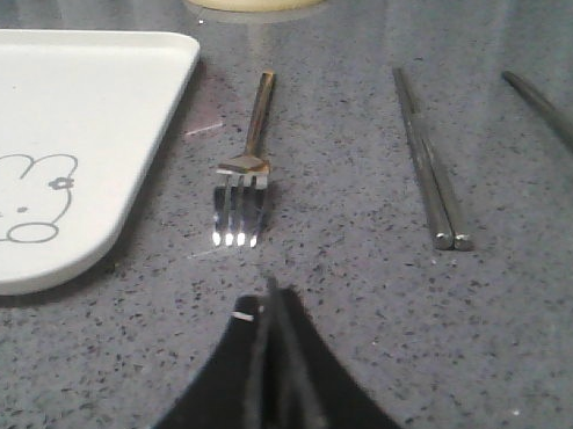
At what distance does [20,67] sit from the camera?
0.378 meters

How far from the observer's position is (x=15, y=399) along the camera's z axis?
17.0cm

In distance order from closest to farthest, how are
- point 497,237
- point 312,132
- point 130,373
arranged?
point 130,373
point 497,237
point 312,132

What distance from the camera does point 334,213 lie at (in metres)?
0.249

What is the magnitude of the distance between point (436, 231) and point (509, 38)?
26.2cm

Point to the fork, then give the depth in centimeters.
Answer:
(246,165), 24.1 centimeters

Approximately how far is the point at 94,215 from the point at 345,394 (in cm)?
18.9

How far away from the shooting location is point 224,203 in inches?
9.30

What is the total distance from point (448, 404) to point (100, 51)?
340 mm

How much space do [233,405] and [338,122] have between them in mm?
258

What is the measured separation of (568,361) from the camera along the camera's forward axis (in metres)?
0.186

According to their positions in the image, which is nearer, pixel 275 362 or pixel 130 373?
pixel 275 362

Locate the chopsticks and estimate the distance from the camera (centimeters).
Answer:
(428,165), 27.7 centimeters

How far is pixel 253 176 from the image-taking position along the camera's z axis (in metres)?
0.236

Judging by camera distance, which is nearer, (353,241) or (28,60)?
(353,241)

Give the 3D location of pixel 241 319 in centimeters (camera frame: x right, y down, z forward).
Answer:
(-0.8, 1.9, 10.3)

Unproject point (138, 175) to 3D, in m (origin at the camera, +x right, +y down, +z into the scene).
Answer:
(-0.065, -0.017, 0.247)

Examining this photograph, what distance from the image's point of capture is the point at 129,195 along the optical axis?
0.235 meters

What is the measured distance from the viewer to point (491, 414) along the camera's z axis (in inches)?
6.68
